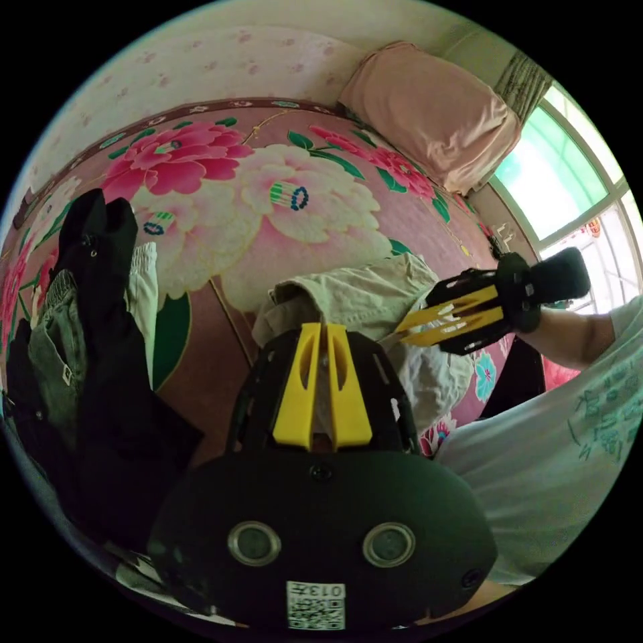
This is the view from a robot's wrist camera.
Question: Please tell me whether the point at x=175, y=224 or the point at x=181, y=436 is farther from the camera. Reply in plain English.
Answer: That's the point at x=175, y=224.

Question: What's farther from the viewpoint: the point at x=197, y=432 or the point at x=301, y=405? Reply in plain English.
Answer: I think the point at x=197, y=432.

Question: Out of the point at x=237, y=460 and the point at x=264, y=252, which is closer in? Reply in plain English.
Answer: It's the point at x=237, y=460.

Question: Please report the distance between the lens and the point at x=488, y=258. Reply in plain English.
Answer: 73.1 cm or so.

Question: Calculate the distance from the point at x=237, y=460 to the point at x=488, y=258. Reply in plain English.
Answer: I get 119.9 cm.

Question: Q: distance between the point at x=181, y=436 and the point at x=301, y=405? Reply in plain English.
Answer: Estimated: 23.1 cm.

